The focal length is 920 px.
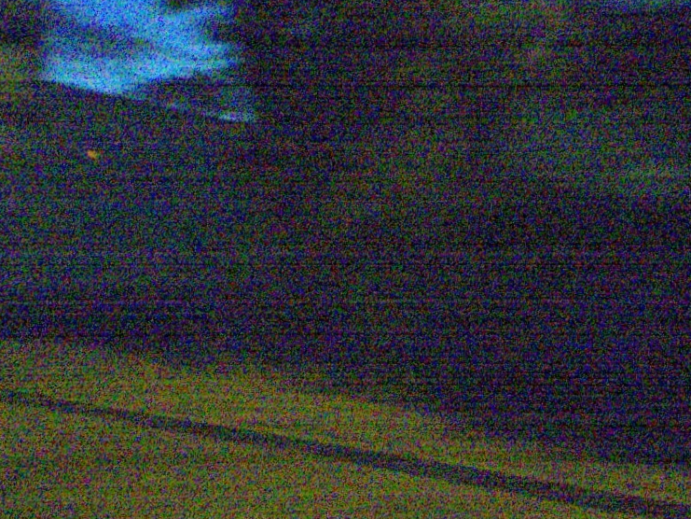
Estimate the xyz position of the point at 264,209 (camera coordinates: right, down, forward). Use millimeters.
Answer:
(-803, -490, 9436)

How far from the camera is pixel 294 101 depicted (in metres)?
10.5

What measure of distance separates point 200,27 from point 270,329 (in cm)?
548

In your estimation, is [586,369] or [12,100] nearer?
[586,369]

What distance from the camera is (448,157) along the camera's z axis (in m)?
8.66

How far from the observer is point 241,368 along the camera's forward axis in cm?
965

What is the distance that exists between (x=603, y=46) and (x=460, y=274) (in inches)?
112

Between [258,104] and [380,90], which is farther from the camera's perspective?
[258,104]

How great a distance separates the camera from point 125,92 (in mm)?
20356

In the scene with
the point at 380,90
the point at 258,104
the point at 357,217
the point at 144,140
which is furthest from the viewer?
the point at 144,140

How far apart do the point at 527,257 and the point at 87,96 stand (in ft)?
46.0

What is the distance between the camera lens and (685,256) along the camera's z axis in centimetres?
660

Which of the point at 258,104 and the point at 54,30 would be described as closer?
the point at 258,104

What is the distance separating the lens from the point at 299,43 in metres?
11.3

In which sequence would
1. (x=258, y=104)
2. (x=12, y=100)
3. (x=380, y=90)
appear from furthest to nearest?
(x=12, y=100) → (x=258, y=104) → (x=380, y=90)

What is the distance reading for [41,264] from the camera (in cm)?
1891

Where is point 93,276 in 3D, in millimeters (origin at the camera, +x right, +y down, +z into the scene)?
(-5259, 336, 20026)

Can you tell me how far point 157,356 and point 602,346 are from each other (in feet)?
18.5

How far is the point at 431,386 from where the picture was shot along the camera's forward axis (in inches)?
308

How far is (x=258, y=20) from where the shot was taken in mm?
10659

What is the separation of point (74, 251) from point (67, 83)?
10.9 ft

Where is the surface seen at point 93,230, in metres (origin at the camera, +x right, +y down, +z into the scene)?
(-5.25, -0.62, 19.95)

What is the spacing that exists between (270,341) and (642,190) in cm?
415
